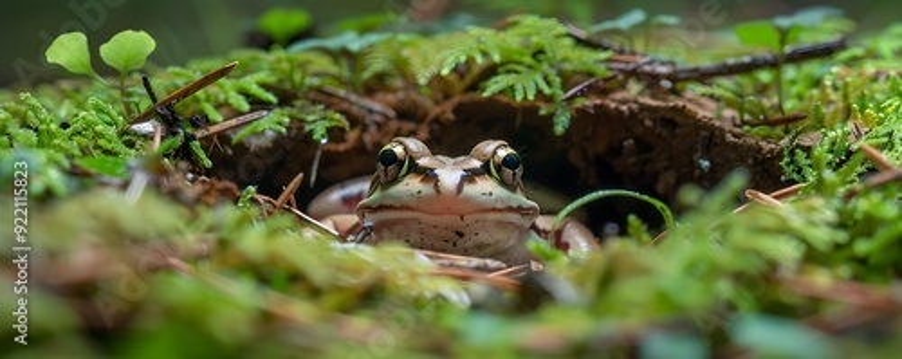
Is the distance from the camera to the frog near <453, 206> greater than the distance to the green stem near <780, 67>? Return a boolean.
false
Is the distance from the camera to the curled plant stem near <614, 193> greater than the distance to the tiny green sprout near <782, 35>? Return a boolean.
false
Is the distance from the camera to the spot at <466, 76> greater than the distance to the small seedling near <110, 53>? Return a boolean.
true
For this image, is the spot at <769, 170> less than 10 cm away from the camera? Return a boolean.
false
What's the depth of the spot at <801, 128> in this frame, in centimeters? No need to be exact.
Around 20 cm.
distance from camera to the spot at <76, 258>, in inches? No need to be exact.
About 5 in.
